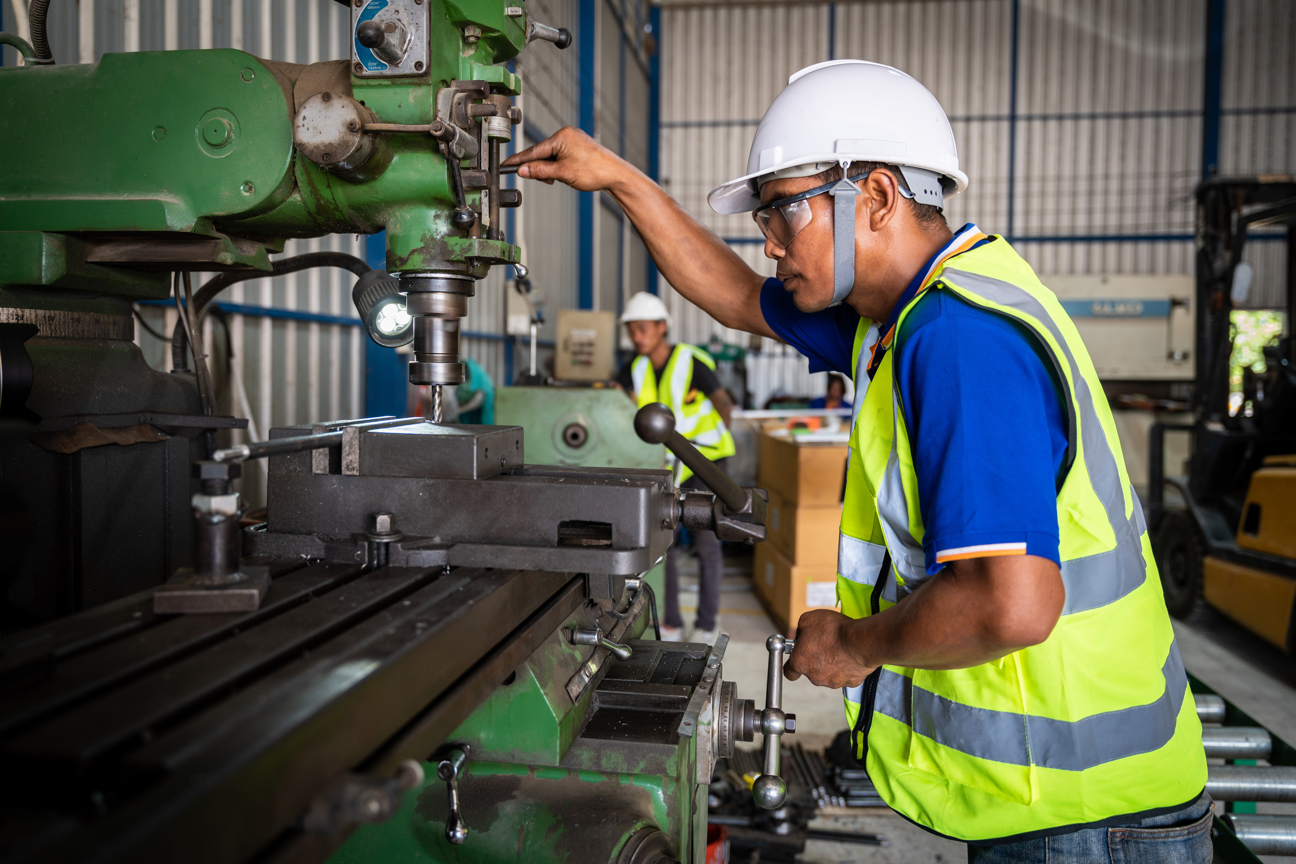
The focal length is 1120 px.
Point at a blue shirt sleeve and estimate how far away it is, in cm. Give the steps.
Pixel: (981, 432)
Edges: (947, 292), (1004, 553)
Size in pixels = √((1004 - 947)² + (553 - 292)²) = 267 px
Actual size ≈ 29.4 cm
Depth = focal length × actual size / size in pixels = 1120 × 29.4 / 267 = 123.3 cm
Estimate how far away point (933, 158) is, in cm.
146.1
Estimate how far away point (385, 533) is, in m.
1.307
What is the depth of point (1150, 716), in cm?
136.0
